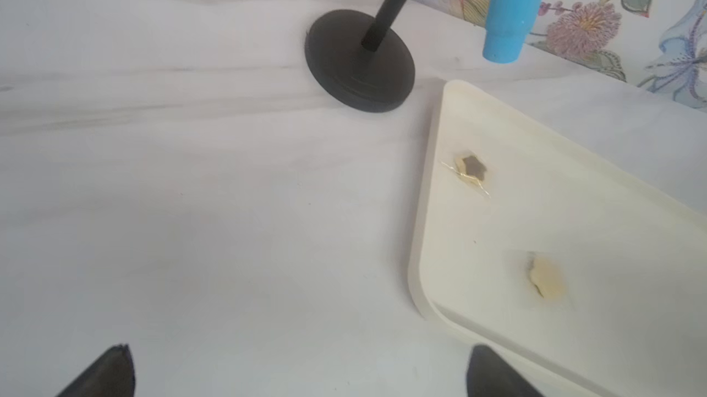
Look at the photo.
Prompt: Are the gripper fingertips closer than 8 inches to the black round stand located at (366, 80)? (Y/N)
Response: N

